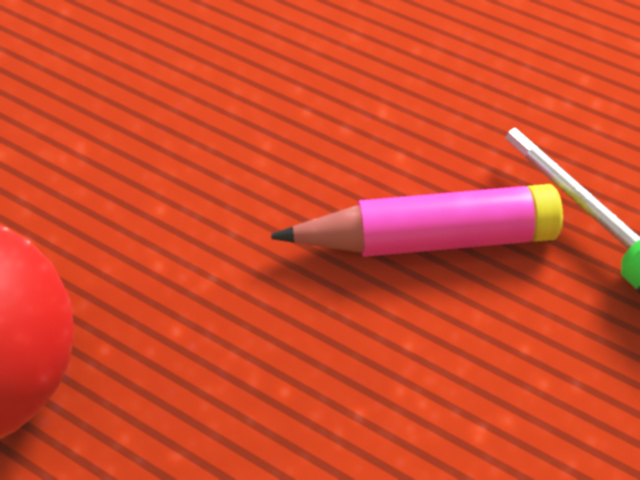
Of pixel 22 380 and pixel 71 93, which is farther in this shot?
pixel 71 93

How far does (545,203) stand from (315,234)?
7.2 cm

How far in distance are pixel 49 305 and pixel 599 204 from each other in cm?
16.9

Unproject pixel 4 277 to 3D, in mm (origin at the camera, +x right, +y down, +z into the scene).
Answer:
(-79, 9, 211)

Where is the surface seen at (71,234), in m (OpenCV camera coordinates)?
(-0.083, -0.002, 0.279)

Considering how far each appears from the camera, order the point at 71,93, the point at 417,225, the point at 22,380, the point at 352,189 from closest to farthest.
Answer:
the point at 22,380
the point at 417,225
the point at 352,189
the point at 71,93

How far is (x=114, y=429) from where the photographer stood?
0.798 ft

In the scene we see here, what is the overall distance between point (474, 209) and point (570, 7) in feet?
0.397

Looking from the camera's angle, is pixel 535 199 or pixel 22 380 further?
pixel 535 199

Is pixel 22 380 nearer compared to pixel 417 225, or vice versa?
pixel 22 380

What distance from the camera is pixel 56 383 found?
0.227 metres

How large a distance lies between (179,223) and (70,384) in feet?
0.208

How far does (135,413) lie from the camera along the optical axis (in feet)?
0.807

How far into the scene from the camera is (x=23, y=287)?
0.699ft

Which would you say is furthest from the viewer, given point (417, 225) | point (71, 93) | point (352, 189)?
point (71, 93)

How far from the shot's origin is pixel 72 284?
26.9cm

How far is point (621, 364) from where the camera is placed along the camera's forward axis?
0.252m

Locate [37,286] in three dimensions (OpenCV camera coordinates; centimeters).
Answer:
(-7.3, 1.2, 21.8)

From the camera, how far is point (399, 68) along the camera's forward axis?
12.47 inches

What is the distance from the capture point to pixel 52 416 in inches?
9.67

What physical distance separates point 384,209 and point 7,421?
0.124m

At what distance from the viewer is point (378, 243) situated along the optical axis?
0.857 feet
